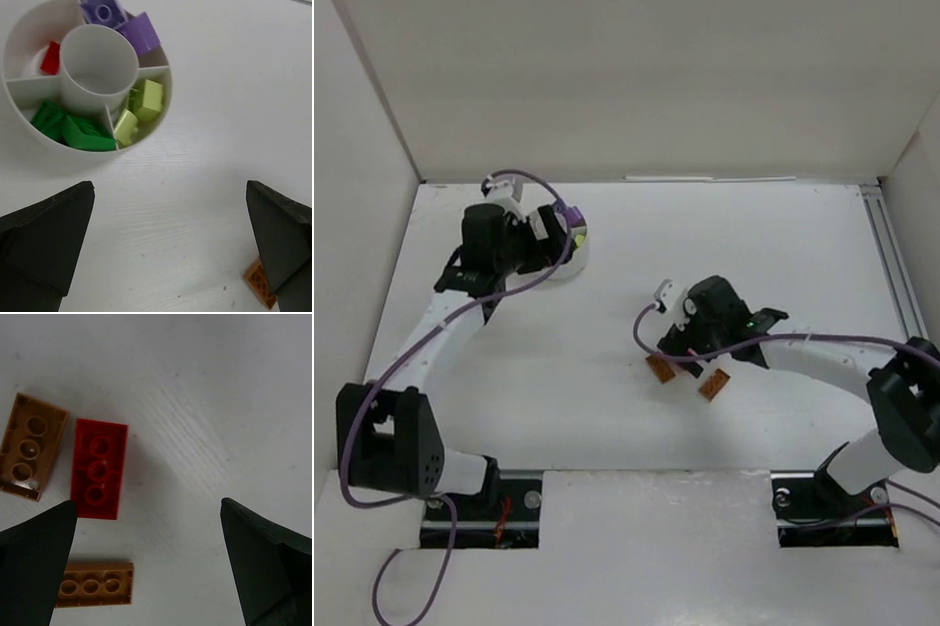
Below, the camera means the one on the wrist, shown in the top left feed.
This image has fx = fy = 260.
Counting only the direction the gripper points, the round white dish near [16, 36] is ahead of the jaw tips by 14cm.
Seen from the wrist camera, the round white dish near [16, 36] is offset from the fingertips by 13cm to the left.
